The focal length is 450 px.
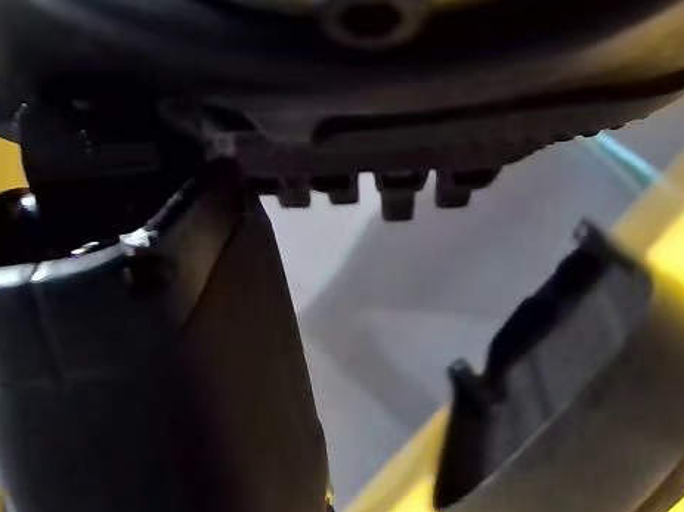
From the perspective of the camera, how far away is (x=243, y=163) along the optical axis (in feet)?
0.243

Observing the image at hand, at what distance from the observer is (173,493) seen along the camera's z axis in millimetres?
59

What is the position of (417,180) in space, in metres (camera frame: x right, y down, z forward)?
(0.014, -0.014, 0.084)

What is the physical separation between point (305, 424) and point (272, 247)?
3.4 centimetres

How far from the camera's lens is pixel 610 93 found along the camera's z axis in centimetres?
6.4

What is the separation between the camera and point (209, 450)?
5.9 centimetres

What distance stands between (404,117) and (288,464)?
60 mm

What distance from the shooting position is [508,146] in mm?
73

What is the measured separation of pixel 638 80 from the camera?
0.207ft

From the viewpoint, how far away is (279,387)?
0.075 m

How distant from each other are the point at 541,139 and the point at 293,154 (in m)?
0.039

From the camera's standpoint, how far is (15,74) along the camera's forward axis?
6.0cm

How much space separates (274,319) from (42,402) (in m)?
0.034

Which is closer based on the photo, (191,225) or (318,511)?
(191,225)

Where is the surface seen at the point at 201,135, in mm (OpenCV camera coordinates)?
(-21, -18, 64)

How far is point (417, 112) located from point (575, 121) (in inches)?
0.95

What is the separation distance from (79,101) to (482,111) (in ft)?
0.189

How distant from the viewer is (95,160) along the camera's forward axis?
2.37 inches

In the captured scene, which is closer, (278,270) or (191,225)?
(191,225)

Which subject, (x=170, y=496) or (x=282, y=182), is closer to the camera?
(x=170, y=496)

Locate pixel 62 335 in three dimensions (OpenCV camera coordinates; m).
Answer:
(-0.032, 0.009, 0.050)
